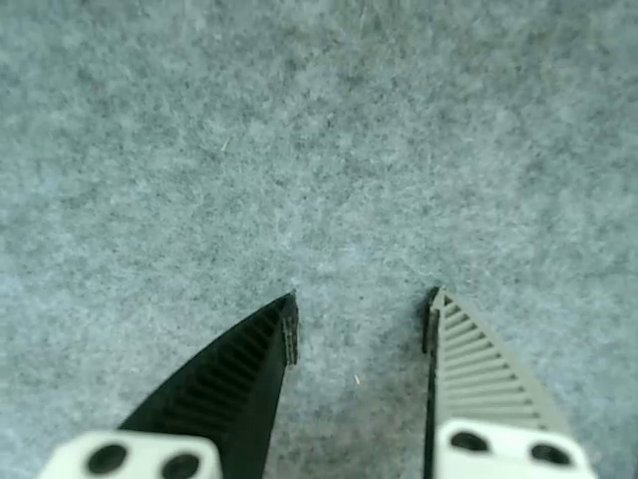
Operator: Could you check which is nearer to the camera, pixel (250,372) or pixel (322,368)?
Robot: Pixel (250,372)
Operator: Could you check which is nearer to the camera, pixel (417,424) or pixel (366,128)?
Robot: Pixel (366,128)
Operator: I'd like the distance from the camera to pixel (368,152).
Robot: 14.3 cm
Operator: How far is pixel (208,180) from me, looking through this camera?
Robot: 14.7 cm
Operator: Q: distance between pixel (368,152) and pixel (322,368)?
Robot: 7.8 cm
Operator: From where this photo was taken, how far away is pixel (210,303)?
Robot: 15.6 cm
